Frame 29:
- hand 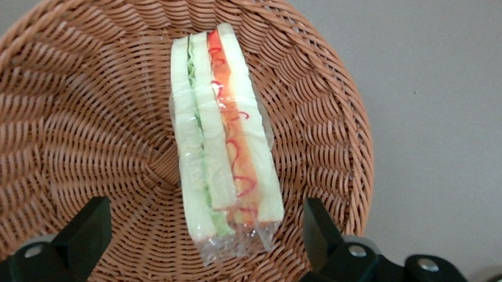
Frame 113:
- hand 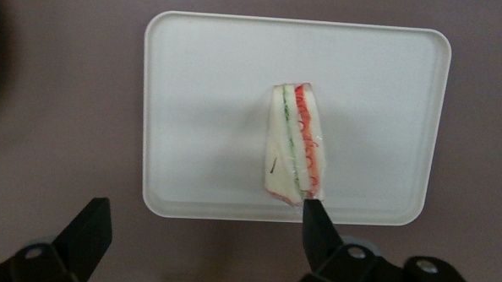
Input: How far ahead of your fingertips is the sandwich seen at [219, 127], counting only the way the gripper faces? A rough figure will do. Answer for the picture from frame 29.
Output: 22 mm
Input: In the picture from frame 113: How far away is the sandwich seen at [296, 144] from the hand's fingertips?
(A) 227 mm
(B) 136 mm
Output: (A)
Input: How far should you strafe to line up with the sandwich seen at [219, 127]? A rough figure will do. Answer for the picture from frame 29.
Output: 4 mm right
